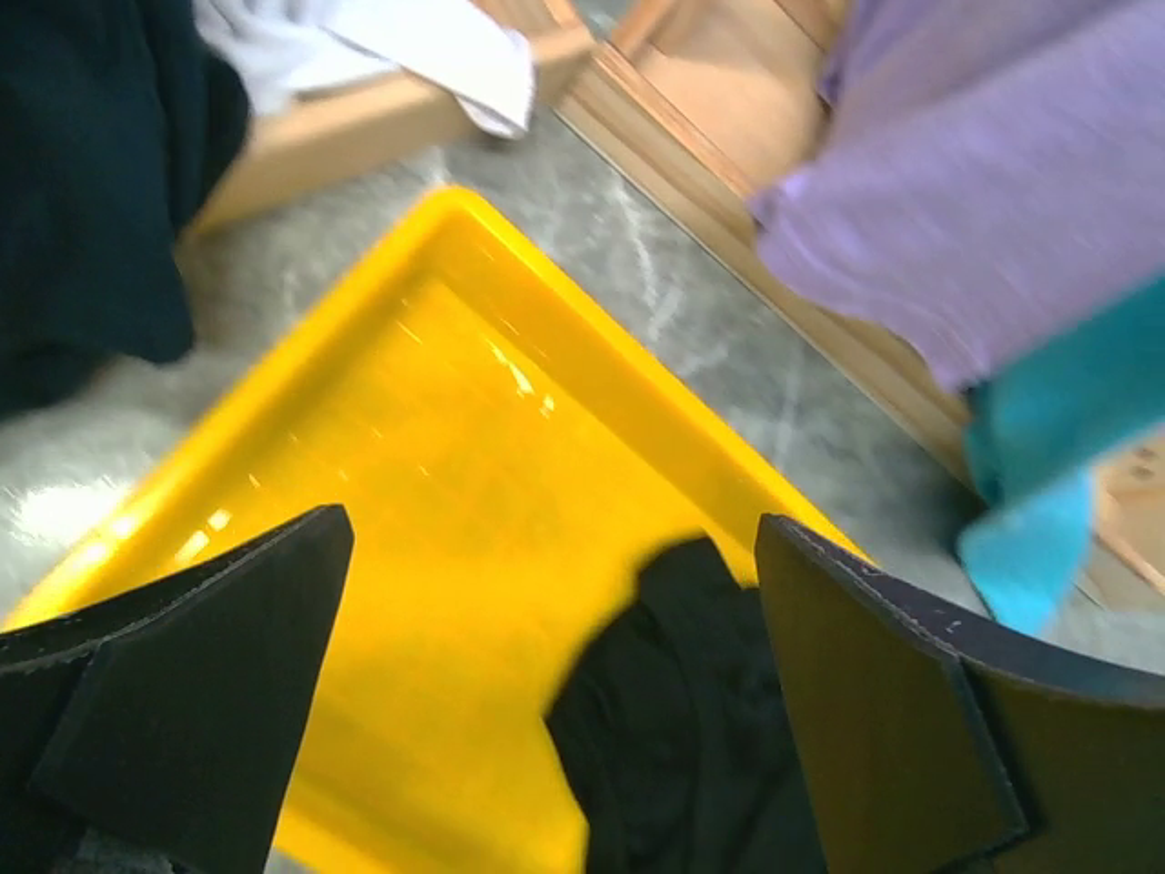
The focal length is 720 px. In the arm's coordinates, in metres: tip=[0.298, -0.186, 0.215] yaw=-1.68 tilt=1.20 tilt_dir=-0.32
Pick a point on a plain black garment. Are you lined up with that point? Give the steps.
Plain black garment: at (668, 727)
Spot straight below the gripper: (360, 582)
Offset right in the picture: about 0.148 m
Offset up in the picture: about -0.064 m
Picture right, in the arm's axes = (cos(yaw), sin(yaw)) = (cos(-1.68), sin(-1.68)) = (-0.109, -0.994)
Picture up, in the arm's axes = (-sin(yaw), cos(yaw)) = (0.994, -0.109)
Move = offset right * picture right + offset up * picture up = 0.148 * (-0.109, -0.994) + (-0.064) * (0.994, -0.109) = (-0.080, -0.140) m
Target = tip + move = (0.298, -0.186) + (-0.080, -0.140) = (0.218, -0.326) m
Distance to move = sqrt((-0.080)^2 + (-0.140)^2) = 0.161 m
Lined up (within 0.02 m)? 0.161 >= 0.02, so no
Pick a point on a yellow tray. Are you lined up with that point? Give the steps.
Yellow tray: at (512, 454)
Spot straight below the gripper: (360, 582)
Offset right in the picture: about 0.069 m
Offset up in the picture: about 0.067 m
Picture right, in the arm's axes = (cos(yaw), sin(yaw)) = (cos(-1.68), sin(-1.68)) = (-0.109, -0.994)
Picture up, in the arm's axes = (-sin(yaw), cos(yaw)) = (0.994, -0.109)
Move = offset right * picture right + offset up * picture up = 0.069 * (-0.109, -0.994) + 0.067 * (0.994, -0.109) = (0.059, -0.076) m
Target = tip + move = (0.298, -0.186) + (0.059, -0.076) = (0.357, -0.262) m
Distance to move = sqrt(0.059^2 + (-0.076)^2) = 0.096 m
Lined up (within 0.02 m)? 0.096 >= 0.02, so no
